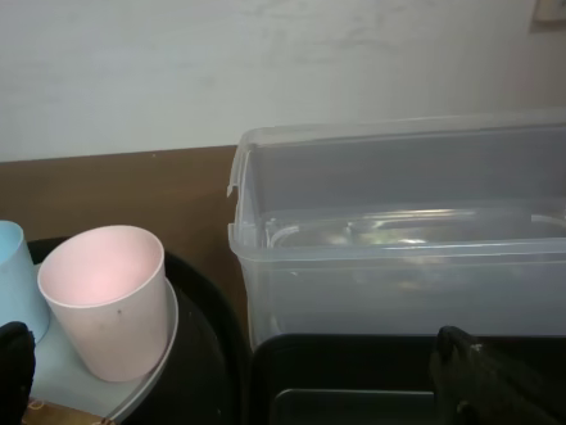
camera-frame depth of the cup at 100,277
approx. 285 mm

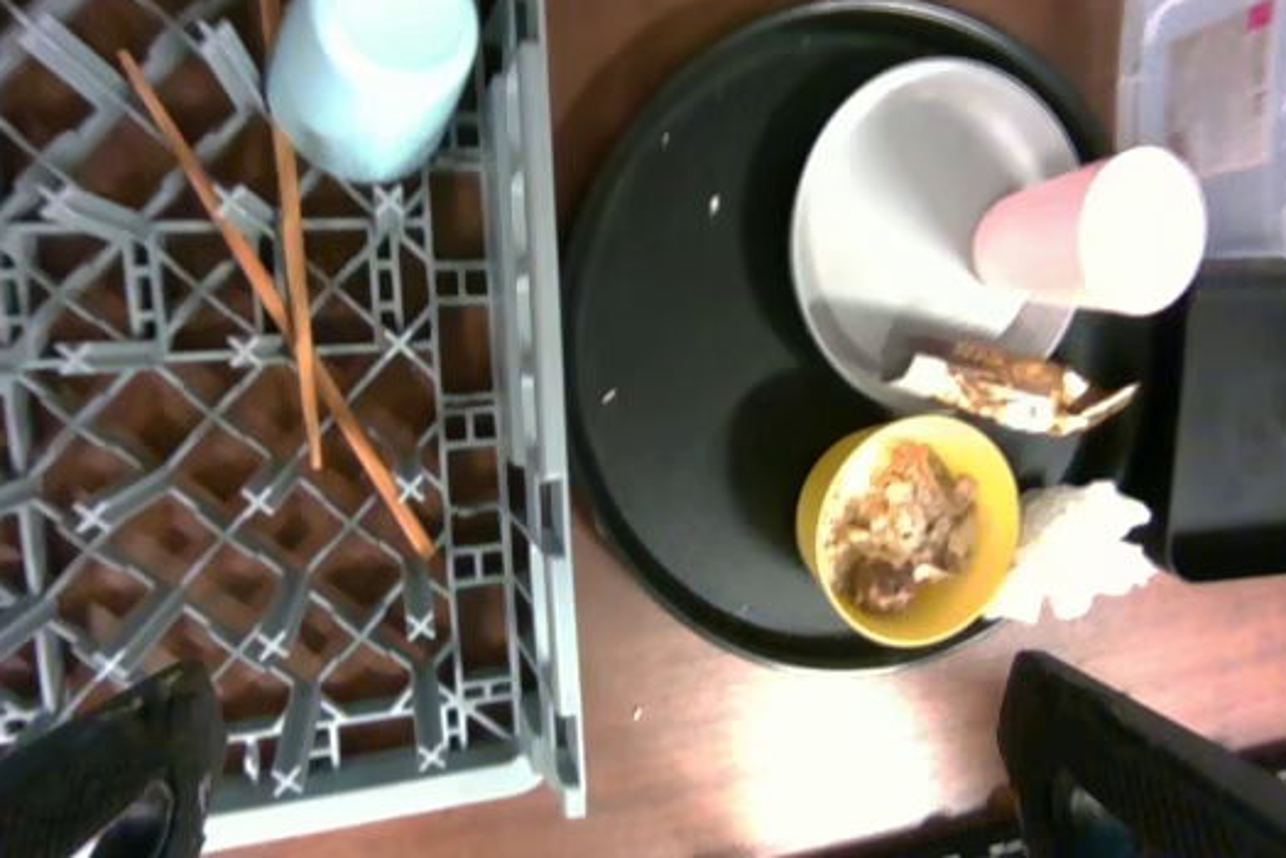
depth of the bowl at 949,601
approx. 427 mm

